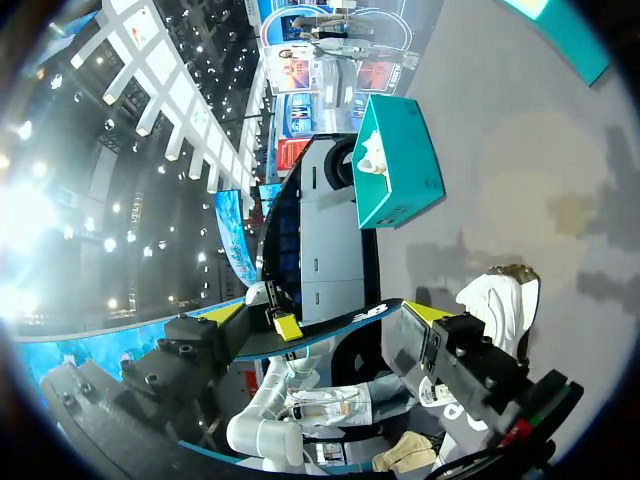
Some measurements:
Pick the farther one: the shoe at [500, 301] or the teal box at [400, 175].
The teal box.
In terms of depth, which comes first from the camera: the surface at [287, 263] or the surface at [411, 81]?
The surface at [411, 81].
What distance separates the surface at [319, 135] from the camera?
10 ft.
